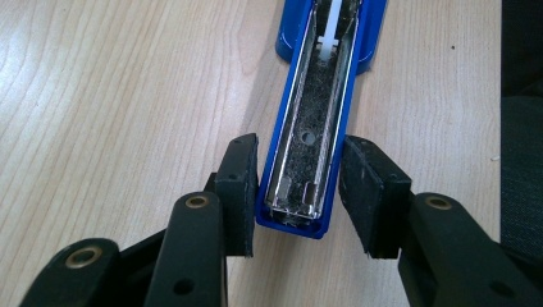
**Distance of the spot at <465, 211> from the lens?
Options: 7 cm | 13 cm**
7 cm

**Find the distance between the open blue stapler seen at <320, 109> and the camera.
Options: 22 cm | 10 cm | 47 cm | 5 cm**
10 cm

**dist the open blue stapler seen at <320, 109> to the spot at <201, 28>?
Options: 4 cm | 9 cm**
9 cm

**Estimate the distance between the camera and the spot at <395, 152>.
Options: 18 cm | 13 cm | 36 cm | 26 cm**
13 cm

